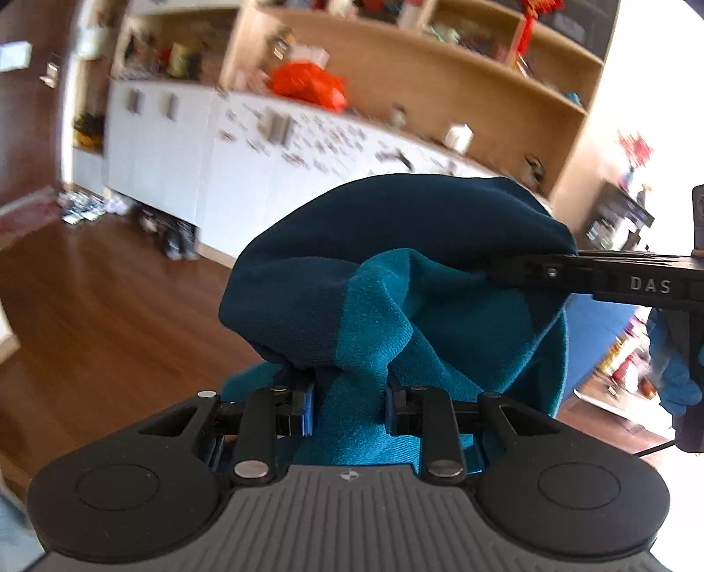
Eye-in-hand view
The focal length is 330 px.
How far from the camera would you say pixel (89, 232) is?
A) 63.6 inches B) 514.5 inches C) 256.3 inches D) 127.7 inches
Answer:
A
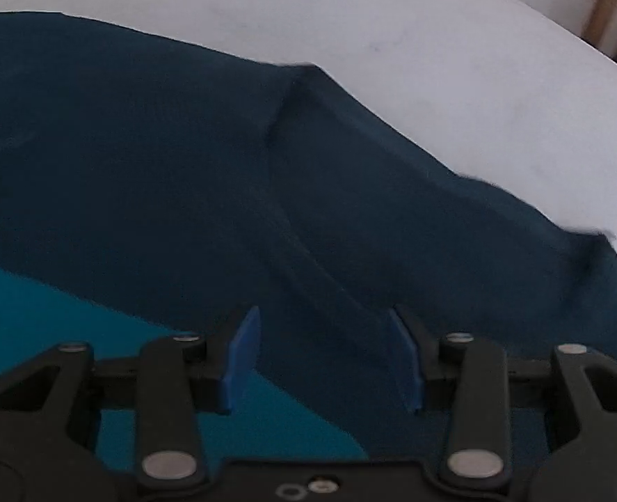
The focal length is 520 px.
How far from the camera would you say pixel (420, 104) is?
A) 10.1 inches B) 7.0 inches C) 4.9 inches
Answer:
A
